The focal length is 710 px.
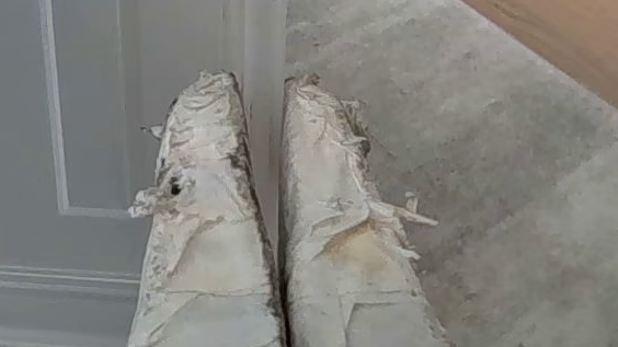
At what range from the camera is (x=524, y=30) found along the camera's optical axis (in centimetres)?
115.4

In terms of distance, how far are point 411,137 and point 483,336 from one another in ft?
0.949

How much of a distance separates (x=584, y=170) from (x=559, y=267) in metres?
0.163

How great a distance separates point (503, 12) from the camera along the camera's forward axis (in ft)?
3.873

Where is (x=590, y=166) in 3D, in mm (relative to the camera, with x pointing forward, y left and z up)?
(977, -357, 10)

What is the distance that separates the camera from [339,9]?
3.781 ft

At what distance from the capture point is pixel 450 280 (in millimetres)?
845

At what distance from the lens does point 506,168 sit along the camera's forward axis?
0.961 meters

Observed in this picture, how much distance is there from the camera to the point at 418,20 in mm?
1145

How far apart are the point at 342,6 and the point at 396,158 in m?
0.329

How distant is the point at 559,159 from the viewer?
3.217ft

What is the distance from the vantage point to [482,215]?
0.910 metres

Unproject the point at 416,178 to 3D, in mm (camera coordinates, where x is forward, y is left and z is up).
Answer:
(936, -133, -6)

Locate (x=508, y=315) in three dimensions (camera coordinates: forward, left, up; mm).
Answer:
(825, -215, -156)

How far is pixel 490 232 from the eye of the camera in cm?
89.4
